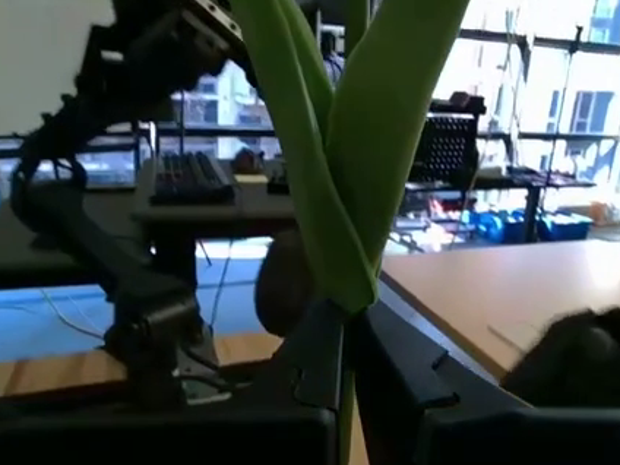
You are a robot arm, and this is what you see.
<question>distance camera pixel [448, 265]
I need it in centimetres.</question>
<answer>115.6 cm.</answer>
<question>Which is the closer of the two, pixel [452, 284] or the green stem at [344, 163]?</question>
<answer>Looks like the green stem at [344, 163].</answer>
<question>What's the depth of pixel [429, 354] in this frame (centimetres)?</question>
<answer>Approximately 7.5 cm.</answer>
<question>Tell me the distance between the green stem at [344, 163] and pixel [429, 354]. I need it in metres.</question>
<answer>Estimated: 0.042 m.</answer>
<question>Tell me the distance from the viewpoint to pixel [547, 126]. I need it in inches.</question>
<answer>Roughly 132.1 in.</answer>
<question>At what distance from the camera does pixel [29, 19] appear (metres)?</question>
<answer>Roughly 2.219 m.</answer>
